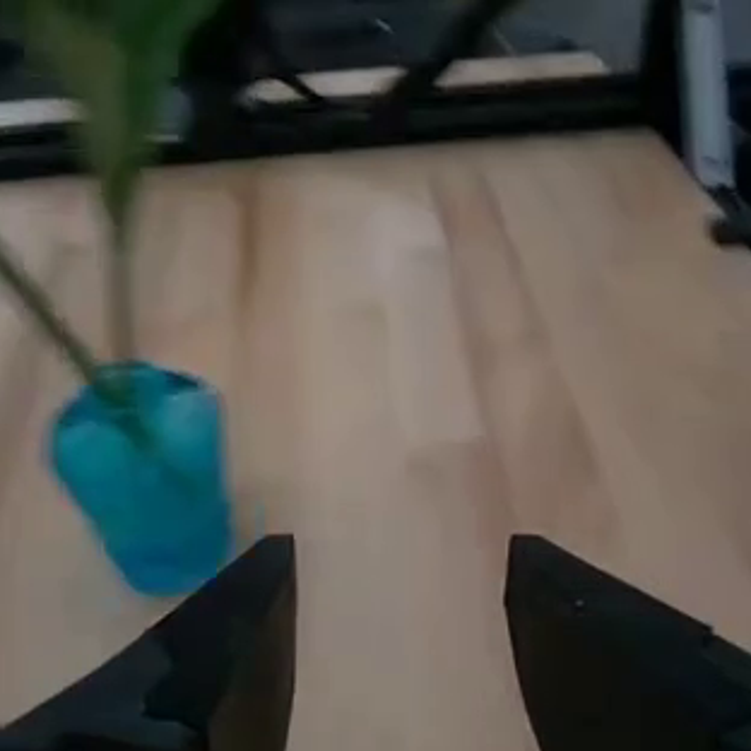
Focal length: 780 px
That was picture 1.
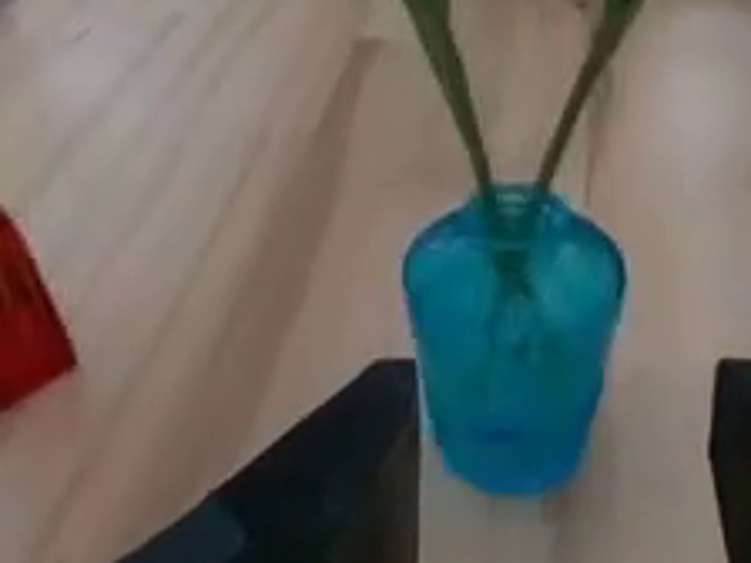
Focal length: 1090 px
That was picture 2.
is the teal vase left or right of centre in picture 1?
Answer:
left
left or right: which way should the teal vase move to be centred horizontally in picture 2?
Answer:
left
